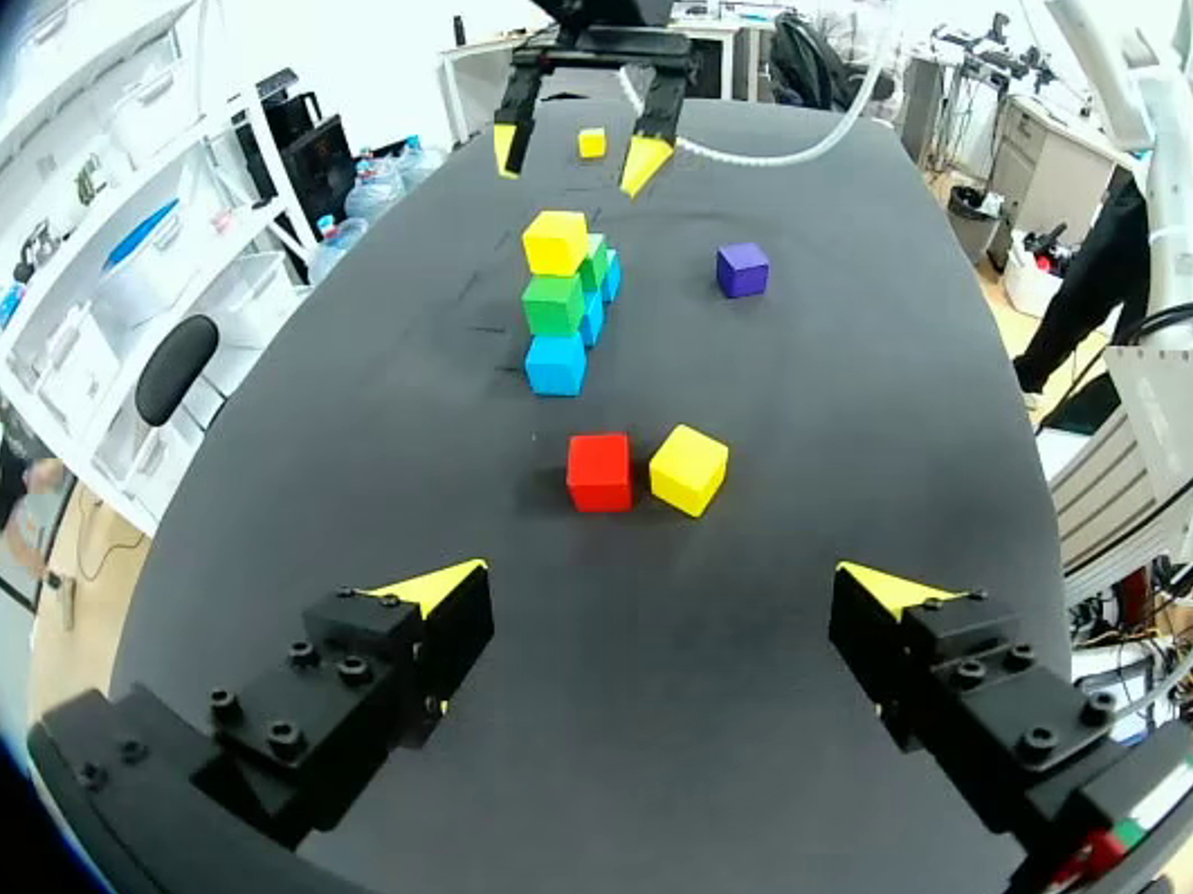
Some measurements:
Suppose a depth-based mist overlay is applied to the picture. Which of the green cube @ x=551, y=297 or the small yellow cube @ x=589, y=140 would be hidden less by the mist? The green cube
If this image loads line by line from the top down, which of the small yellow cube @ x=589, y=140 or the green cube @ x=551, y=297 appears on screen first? The small yellow cube
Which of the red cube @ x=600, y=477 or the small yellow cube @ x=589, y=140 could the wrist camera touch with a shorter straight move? The red cube
